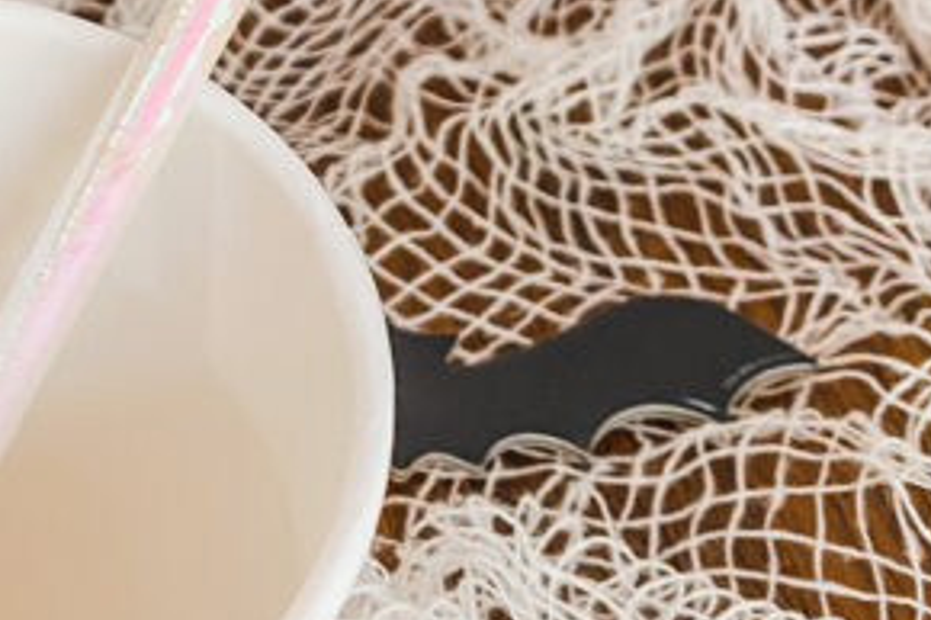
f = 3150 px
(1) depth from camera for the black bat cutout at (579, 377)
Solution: I'd say 12.9 in.
